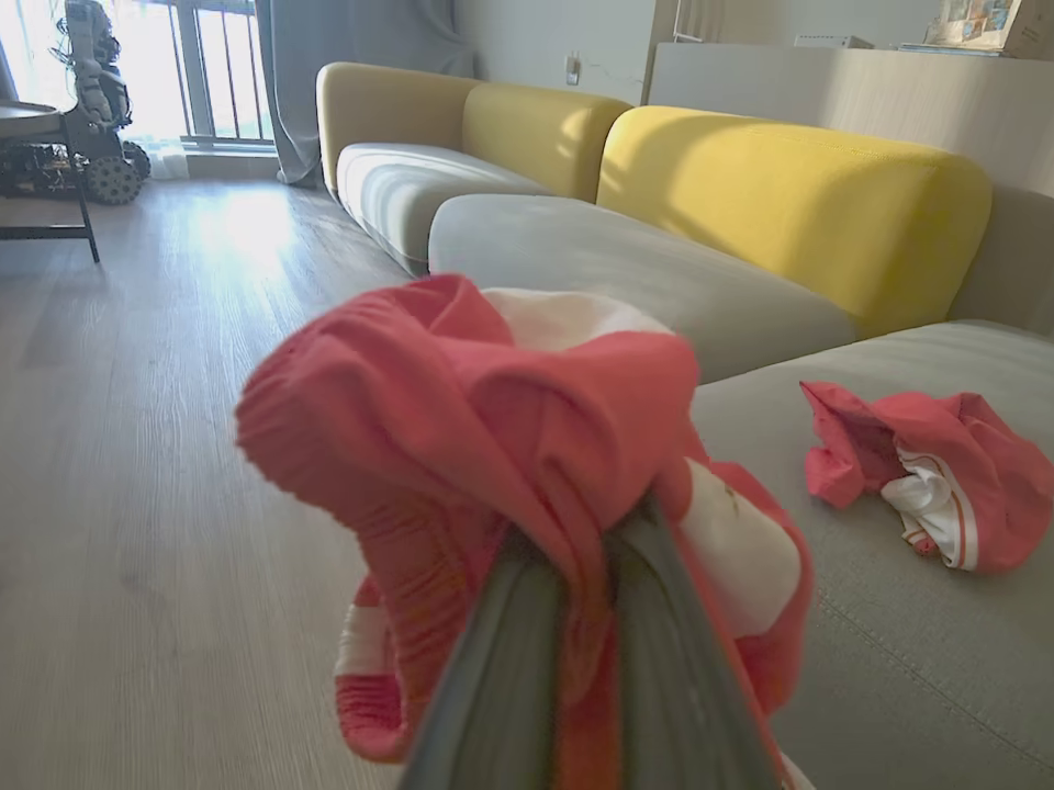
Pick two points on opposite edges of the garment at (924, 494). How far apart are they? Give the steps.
Physical span: about 12.7 cm
Edge pixels: (920, 552), (931, 398)
Apparent span = sqrt((931 - 920)^2 + (552 - 398)^2) = 154 px
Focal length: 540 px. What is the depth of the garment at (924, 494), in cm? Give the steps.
Depth = focal length * physical span / apparent span = 540 * 12.7 / 154 = 44.5 cm
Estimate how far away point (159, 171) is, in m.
2.722
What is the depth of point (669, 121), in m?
1.571
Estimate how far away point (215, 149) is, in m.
2.871
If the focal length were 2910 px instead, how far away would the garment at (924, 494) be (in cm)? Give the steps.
Depth = focal length * physical span / apparent span = 2910 * 12.7 / 154 = 240.0 cm
